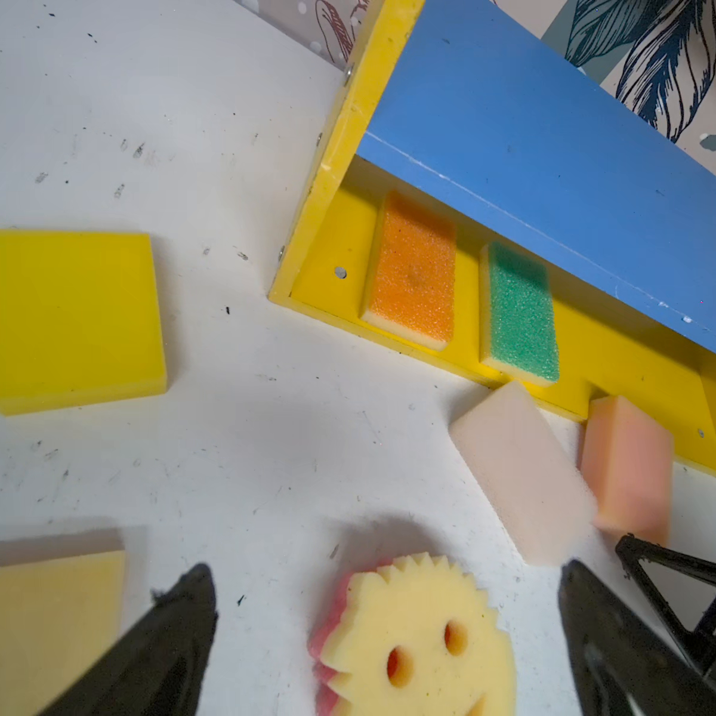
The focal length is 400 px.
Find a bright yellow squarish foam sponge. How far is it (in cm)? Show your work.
Location: (73, 320)
Edges: (75, 231), (75, 406)
Apparent size = 406 - 231 = 175 px
Physical size ≈ 8.7 cm
Depth = focal length * physical size / apparent size = 400 * 8.7 / 175 = 19.9 cm
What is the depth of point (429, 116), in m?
0.20
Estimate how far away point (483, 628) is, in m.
0.22
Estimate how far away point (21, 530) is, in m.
0.18
